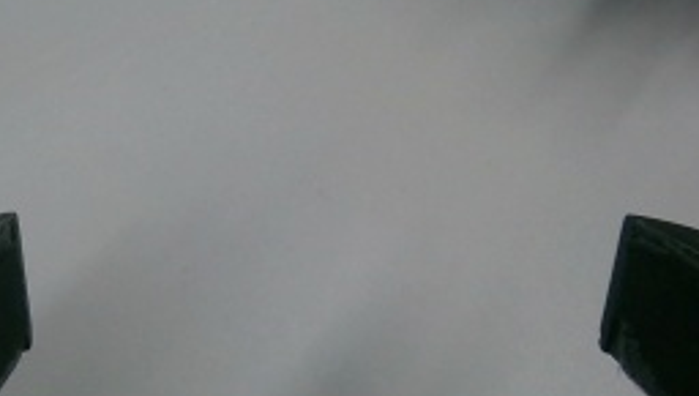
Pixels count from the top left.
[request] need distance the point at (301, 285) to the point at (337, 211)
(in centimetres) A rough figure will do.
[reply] approximately 4 cm
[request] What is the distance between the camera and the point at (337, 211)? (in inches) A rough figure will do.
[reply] approximately 9 in
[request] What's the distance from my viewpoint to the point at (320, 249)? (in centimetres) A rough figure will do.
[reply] approximately 21 cm
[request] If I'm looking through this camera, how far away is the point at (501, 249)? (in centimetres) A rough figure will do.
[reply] approximately 23 cm
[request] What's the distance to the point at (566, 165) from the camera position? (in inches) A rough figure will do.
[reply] approximately 10 in
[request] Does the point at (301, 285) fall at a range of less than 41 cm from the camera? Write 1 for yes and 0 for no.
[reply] 1
